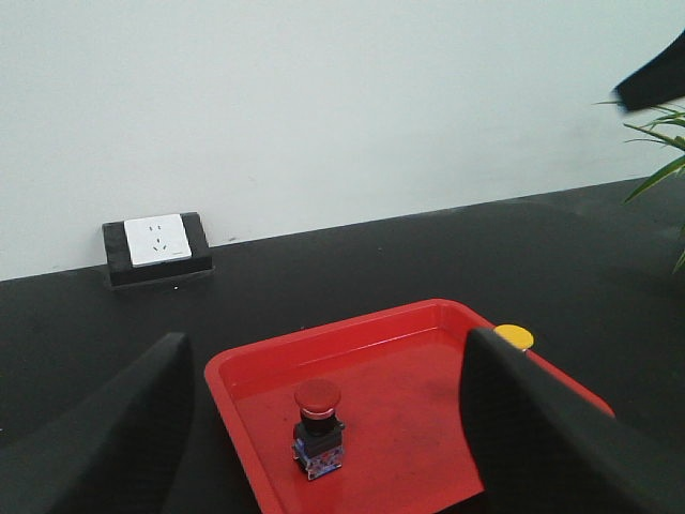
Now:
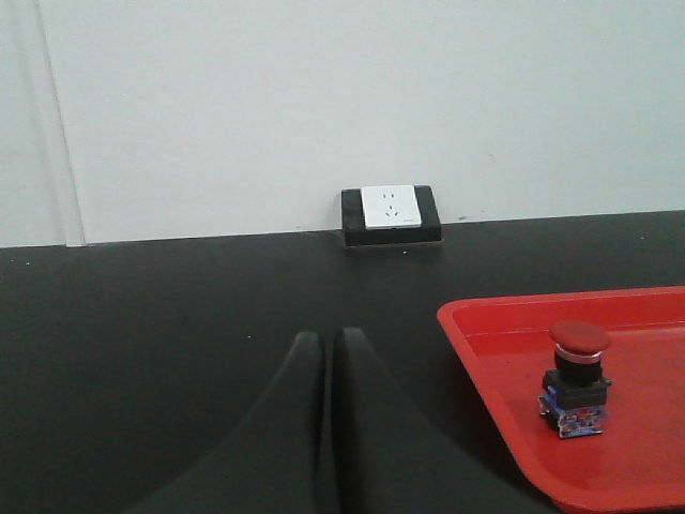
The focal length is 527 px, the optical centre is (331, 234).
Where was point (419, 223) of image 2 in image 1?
[188, 255]
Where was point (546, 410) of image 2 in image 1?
[297, 456]
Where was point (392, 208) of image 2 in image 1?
[159, 241]
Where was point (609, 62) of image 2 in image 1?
[347, 95]
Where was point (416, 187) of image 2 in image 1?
[184, 216]
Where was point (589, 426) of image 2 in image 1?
[331, 464]
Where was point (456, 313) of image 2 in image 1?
[221, 366]
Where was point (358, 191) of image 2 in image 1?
[121, 224]
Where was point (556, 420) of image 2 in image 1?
[304, 466]
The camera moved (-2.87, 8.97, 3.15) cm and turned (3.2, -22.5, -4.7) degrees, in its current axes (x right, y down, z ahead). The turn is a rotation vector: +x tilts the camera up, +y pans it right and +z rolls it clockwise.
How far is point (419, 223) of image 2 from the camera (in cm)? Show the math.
Match in image 1: (188, 255)
Lens distortion: small
Without the rotation = (188, 255) rotated by (-3.2, 22.5, 4.7) degrees = (396, 281)
Disparity in y = 281 - 223 = 58 px
Pixels from centre = 281 - 234 = 47 px
Depth = (focal length * move down - pixels from centre * move ahead) / disparity = (527 * 8.97 - 47 * 3.15) / 58 = (4727.19 - 148.05) / 58 = 4579.14 / 58 = 79.0 cm
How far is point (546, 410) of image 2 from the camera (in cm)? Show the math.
Match in image 1: (297, 456)
Lens distortion: small
Without the rotation = (297, 456) rotated by (-3.2, 22.5, 4.7) degrees = (491, 509)
Disparity in y = 509 - 410 = 99 px
Pixels from centre = 509 - 234 = 275 px
Depth = (focal length * move down - pixels from centre * move ahead) / disparity = (527 * 8.97 - 275 * 3.15) / 99 = (4727.19 - 866.25) / 99 = 3860.94 / 99 = 39.0 cm
